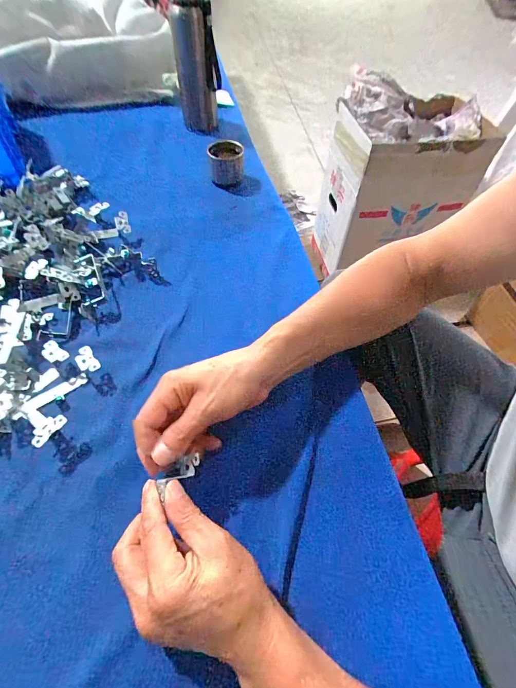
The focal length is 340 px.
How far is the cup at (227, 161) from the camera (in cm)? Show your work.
Opposite edges: (225, 139), (225, 188)
Real span ≈ 8.6 cm
Span in pixels = 188 − 139 = 49 px
Depth = focal length × real span ÷ span in pixels = 340 × 8.6 ÷ 49 = 59.7 cm
